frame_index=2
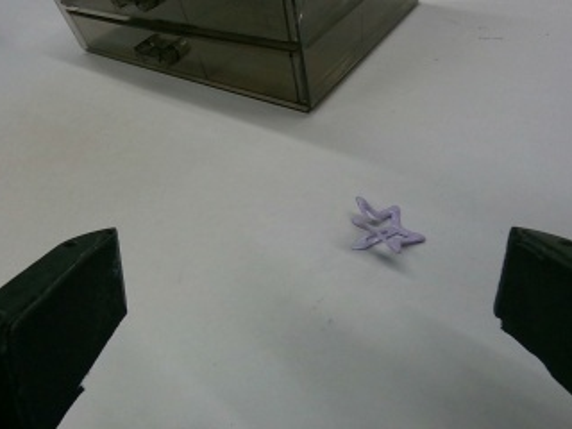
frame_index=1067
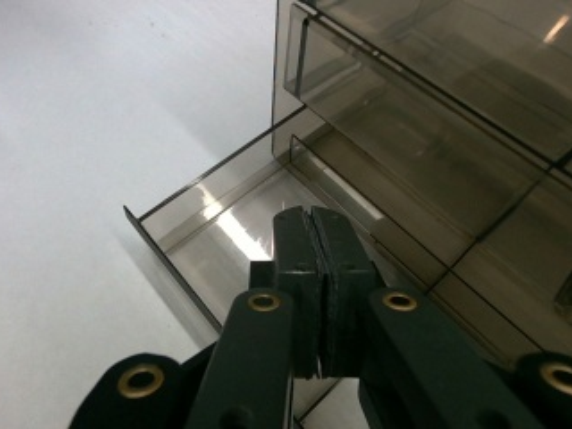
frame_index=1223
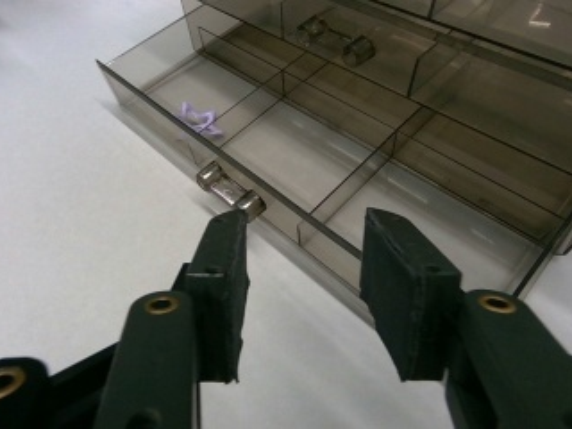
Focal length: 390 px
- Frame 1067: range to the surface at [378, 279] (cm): 8.0
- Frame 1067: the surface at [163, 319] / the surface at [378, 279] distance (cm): 8.2
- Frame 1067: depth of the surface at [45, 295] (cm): 13.3
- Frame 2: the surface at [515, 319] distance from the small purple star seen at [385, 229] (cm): 6.8
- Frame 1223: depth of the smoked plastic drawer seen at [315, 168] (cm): 19.3
